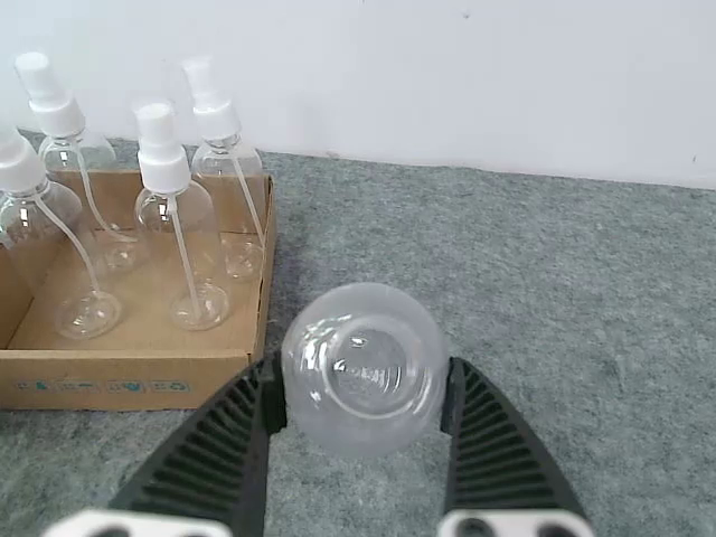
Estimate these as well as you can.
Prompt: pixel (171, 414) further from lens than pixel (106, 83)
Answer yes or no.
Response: no

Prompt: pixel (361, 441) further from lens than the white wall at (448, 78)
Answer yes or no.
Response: no

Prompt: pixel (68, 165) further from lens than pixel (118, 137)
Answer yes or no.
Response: no

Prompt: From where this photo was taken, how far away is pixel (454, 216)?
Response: 16.3 inches

